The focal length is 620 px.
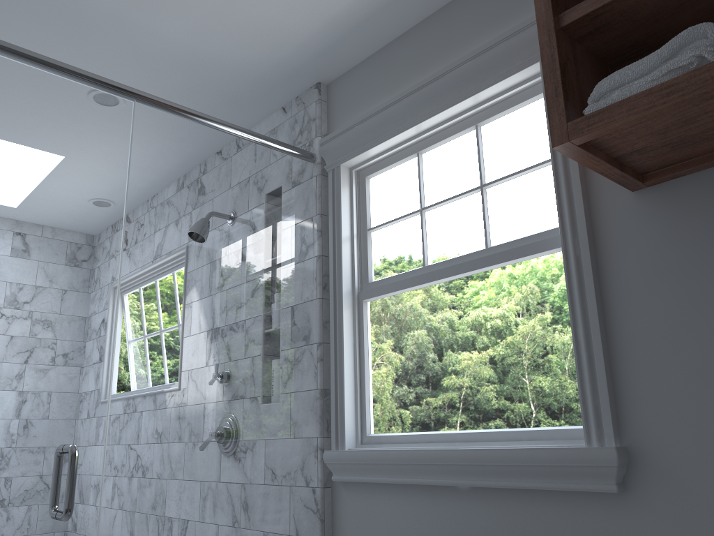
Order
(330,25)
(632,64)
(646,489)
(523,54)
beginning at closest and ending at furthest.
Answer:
(632,64)
(646,489)
(523,54)
(330,25)

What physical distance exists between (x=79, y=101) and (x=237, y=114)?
3.85 metres

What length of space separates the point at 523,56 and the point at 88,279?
575cm

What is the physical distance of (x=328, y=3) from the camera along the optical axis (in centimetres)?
204

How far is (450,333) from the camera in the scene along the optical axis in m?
14.4

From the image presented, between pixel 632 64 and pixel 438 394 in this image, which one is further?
pixel 438 394

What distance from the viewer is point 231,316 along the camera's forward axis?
561cm

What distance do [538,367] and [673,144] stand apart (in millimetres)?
12829

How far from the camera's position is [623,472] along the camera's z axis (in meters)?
1.36

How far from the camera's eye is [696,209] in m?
1.35

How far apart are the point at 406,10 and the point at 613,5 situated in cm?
98

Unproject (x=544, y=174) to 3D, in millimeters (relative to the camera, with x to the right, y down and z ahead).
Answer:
(1039, -516, 3430)

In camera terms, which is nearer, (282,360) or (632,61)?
(632,61)

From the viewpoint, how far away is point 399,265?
15.4 meters

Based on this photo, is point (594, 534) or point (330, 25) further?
point (330, 25)

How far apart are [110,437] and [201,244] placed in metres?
1.95

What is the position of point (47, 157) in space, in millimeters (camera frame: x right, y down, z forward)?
(-3066, -1093, 6118)

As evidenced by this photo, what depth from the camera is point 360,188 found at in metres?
2.34

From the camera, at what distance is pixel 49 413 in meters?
5.48

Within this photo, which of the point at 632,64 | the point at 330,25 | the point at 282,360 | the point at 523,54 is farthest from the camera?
the point at 282,360

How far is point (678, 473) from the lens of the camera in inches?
50.9

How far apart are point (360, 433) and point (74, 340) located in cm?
479

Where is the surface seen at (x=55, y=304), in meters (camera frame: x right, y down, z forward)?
(-2.95, 0.36, 6.05)
